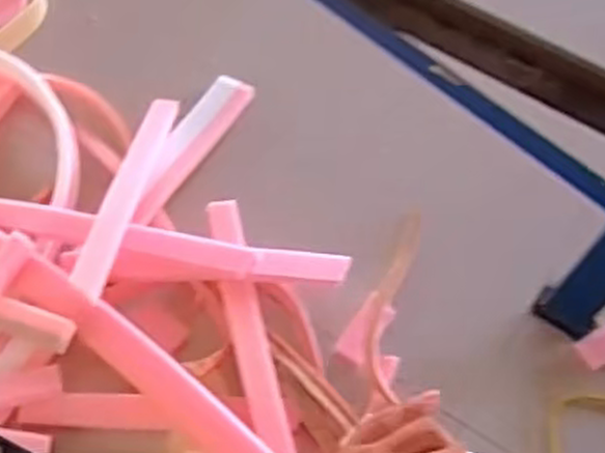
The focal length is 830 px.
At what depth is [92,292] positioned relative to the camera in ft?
4.182

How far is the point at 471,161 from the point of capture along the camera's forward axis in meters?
1.447

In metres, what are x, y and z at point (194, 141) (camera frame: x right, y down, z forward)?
(-0.206, -0.163, 1.568)

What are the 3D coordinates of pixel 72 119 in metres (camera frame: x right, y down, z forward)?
(-0.442, -0.205, 1.548)

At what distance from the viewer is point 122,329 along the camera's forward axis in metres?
1.333

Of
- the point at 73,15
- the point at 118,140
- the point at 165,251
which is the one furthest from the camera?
the point at 73,15

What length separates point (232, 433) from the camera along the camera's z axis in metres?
1.315

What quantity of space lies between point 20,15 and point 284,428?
0.974 m

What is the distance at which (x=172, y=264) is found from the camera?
143.4 centimetres

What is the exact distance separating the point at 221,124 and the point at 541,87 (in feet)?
2.210

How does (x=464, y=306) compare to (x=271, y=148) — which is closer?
(x=464, y=306)

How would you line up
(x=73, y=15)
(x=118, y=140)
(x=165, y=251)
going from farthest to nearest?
(x=73, y=15)
(x=118, y=140)
(x=165, y=251)

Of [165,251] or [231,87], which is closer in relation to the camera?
[165,251]

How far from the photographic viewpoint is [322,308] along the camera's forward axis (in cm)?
154.9

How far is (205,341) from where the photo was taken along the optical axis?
1.449 m

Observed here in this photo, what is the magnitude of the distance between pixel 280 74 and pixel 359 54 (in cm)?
17.8

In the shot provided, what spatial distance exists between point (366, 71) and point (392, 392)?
57.6 centimetres

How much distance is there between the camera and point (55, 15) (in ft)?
5.899

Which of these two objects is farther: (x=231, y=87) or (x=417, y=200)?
(x=231, y=87)

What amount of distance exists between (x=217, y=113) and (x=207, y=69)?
159 millimetres

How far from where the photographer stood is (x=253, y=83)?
1667mm

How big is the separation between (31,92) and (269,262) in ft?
1.907

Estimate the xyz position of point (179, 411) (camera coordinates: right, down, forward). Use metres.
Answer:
(-0.199, 0.298, 1.332)
